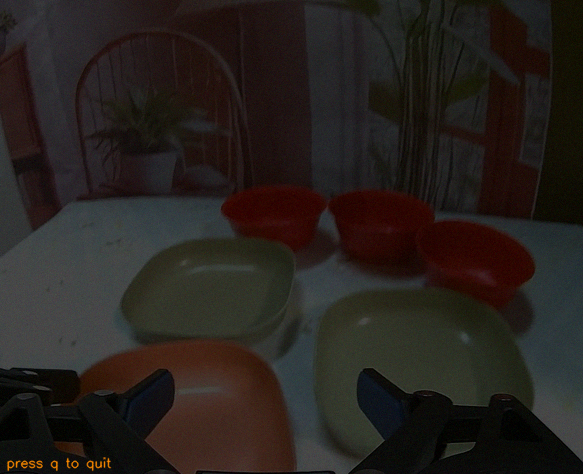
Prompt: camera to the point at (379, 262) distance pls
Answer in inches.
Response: around 15.2 inches

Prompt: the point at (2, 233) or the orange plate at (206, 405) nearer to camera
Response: the orange plate at (206, 405)

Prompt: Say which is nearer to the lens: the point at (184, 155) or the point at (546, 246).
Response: the point at (546, 246)

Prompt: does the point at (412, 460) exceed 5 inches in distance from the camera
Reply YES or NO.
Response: NO

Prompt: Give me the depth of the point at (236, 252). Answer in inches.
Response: around 15.1 inches

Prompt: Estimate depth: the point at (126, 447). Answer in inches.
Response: around 2.2 inches

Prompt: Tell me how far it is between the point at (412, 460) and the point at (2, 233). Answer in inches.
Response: around 50.5 inches

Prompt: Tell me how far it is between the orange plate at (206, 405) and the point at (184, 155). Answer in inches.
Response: around 21.9 inches

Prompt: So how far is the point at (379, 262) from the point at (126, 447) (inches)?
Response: around 13.9 inches

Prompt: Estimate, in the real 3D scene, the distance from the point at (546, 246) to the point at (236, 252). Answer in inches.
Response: around 16.6 inches

